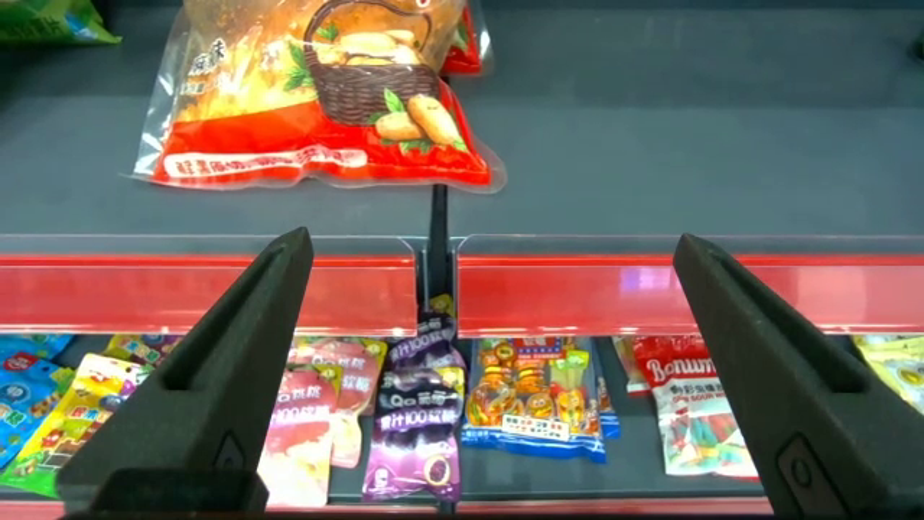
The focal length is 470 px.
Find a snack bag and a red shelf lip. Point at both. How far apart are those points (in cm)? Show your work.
Snack bag: at (534, 403), depth ≈ 56.3 cm
Red shelf lip: at (530, 295), depth ≈ 22.1 cm
Difference across the image ≈ 15.9 cm
Depth difference = 56.3 - 22.1 = 34.2 cm
Total distance = sqrt(difference across the image^2 + depth difference^2) = sqrt(15.9^2 + 34.2^2) = 37.7 cm
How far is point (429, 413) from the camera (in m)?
0.562
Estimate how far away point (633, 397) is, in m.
0.592
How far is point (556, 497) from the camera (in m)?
0.526
